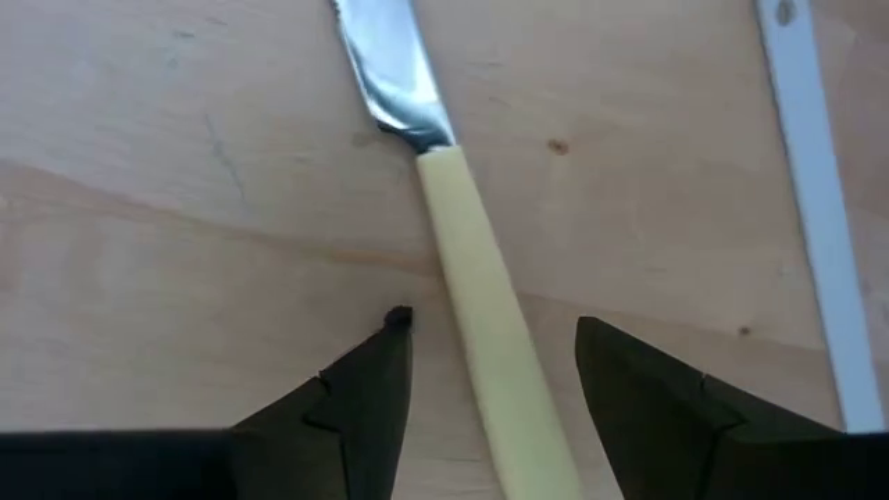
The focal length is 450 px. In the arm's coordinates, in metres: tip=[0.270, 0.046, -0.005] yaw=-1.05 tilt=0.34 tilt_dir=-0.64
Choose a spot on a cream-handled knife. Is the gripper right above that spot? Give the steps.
Cream-handled knife: pixel (478, 300)
Where the gripper would land: (489, 332)
Offset right in the picture: about -0.003 m
Offset up in the picture: about 0.009 m
Picture right, in the arm's axes = (cos(yaw), sin(yaw)) = (cos(-1.05), sin(-1.05)) = (0.498, -0.867)
Picture up, in the arm's axes = (-sin(yaw), cos(yaw)) = (0.867, 0.498)
Move = offset right * picture right + offset up * picture up = -0.003 * (0.498, -0.867) + 0.009 * (0.867, 0.498) = (0.006, 0.007) m
Goal = tip + move = (0.270, 0.046) + (0.006, 0.007) = (0.276, 0.053) m
Length of the move = sqrt(0.006^2 + 0.007^2) = 0.009 m
Lined up (within 0.02 m)? 0.009 < 0.02, so yes
